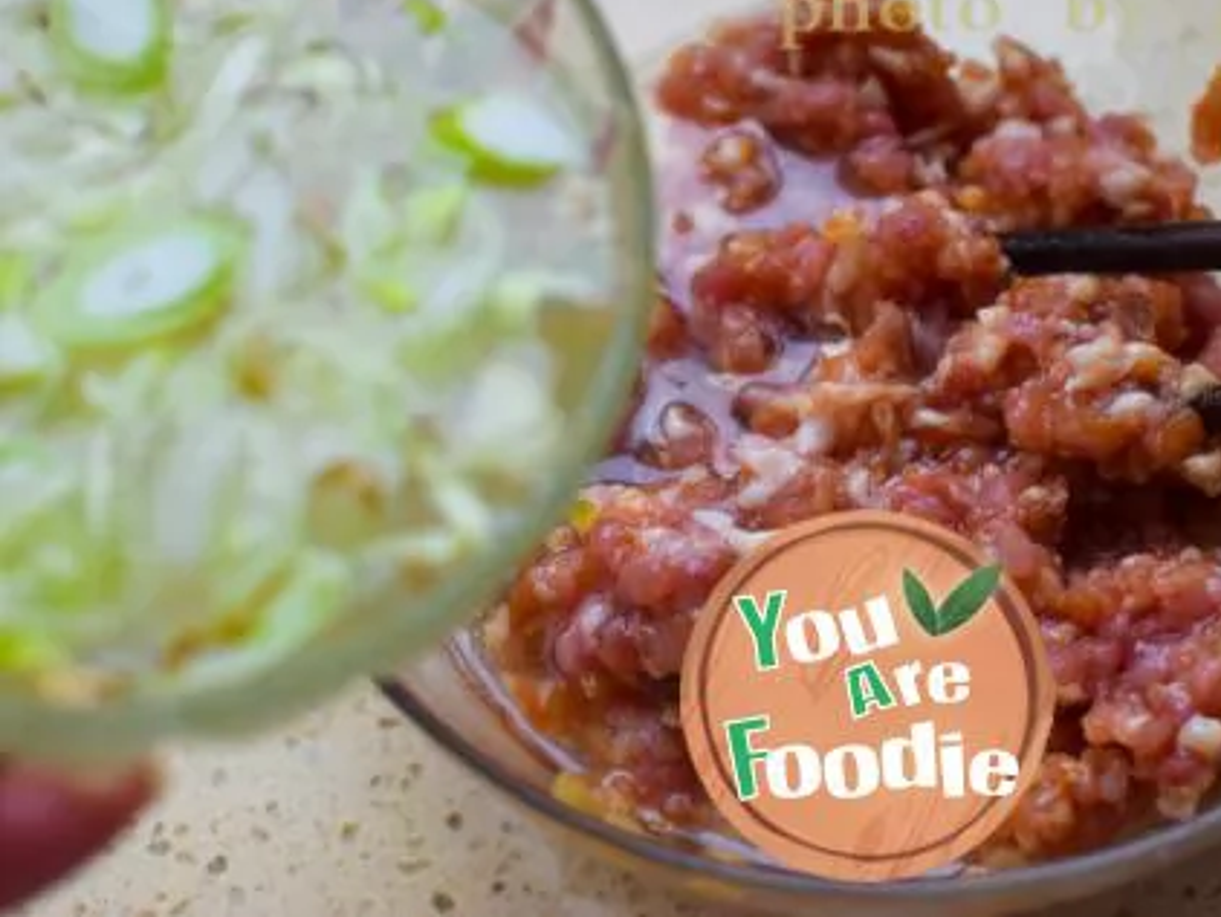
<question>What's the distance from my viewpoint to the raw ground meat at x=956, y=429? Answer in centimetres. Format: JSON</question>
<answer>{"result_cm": 38.6}</answer>
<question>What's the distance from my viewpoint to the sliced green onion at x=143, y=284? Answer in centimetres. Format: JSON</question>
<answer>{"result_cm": 30.2}</answer>
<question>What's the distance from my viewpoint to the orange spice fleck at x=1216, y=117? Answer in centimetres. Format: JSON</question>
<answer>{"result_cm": 43.4}</answer>
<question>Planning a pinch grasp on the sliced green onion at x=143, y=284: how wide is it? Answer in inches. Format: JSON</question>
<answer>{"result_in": 0.4}</answer>
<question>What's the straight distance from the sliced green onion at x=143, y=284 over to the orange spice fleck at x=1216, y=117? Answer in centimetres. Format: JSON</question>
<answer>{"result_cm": 17.7}</answer>
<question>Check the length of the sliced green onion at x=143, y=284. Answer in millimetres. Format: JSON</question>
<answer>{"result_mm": 21}</answer>
